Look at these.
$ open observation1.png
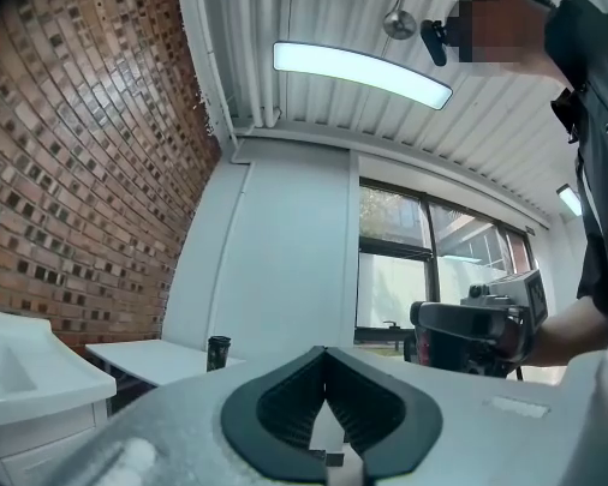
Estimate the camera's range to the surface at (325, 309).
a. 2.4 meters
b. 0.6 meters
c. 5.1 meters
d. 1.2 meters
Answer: d
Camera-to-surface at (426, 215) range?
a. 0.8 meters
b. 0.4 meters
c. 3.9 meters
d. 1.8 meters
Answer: d
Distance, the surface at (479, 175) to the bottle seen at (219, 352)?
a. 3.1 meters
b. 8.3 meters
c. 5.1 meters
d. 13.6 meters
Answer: a
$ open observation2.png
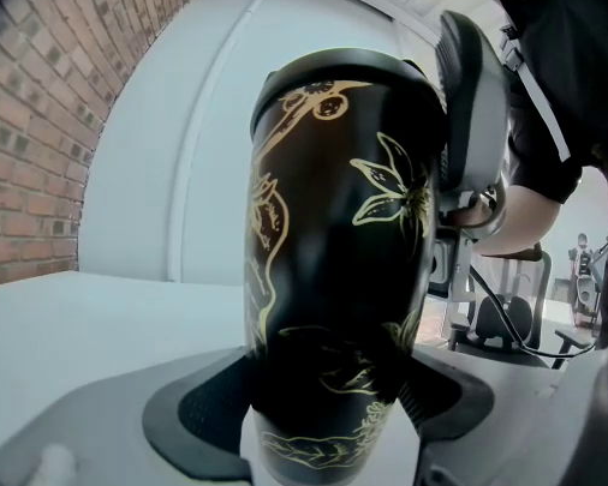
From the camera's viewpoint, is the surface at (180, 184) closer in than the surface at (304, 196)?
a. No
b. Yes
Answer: a
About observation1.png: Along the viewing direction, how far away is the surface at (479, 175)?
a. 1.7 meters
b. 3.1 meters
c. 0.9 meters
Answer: a
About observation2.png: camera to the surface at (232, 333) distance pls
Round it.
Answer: 0.3 meters
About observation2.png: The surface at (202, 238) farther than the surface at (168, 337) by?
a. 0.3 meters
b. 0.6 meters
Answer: a
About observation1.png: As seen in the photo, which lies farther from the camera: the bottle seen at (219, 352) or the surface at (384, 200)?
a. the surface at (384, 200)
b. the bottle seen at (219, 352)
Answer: a
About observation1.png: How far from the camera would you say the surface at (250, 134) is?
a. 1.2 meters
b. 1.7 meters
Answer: b
